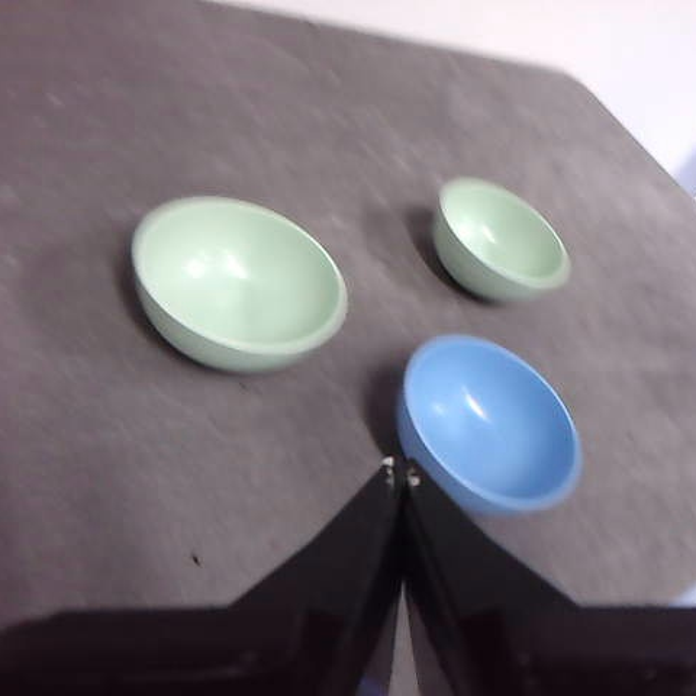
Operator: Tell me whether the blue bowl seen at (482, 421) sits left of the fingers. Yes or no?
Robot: No.
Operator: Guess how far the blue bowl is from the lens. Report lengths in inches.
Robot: 20.0 inches.
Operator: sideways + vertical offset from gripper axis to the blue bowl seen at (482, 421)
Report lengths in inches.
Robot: 2.5 inches right, then 6.2 inches down.
